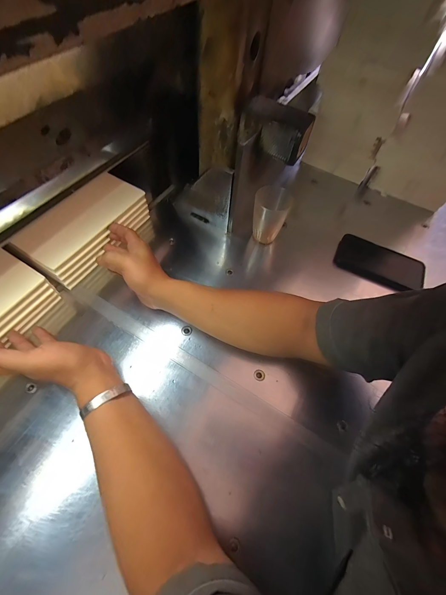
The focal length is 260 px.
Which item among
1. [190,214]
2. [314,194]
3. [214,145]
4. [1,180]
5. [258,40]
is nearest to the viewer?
[1,180]

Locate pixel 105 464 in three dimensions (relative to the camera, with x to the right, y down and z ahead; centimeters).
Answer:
(-12.5, 17.9, 27.9)

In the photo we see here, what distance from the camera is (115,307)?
43.6 centimetres

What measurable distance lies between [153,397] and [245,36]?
50.0cm

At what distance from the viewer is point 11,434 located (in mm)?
340

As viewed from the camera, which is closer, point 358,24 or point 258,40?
point 258,40

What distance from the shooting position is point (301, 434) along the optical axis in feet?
1.186

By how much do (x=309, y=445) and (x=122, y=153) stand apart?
0.521 metres

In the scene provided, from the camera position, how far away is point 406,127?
50.1 cm

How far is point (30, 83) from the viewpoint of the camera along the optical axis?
0.728ft

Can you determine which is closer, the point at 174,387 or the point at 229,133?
the point at 174,387

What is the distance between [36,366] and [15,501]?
16.9 cm

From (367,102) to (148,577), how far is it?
2.398 feet

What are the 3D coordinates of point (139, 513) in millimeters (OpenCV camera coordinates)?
(-81, 209, 253)

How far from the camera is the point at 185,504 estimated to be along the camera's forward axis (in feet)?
0.907

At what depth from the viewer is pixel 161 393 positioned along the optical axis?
37.9cm

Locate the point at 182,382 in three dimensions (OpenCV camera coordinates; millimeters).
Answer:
(-60, 127, 388)

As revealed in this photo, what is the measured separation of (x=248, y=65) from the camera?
1.241 feet

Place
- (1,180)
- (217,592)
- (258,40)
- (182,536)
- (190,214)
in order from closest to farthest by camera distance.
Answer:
(217,592), (182,536), (1,180), (258,40), (190,214)

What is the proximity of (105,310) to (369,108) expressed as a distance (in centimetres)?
60.3

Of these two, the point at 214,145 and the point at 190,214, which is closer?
the point at 214,145

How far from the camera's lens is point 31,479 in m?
0.319

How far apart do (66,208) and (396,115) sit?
25.04 inches
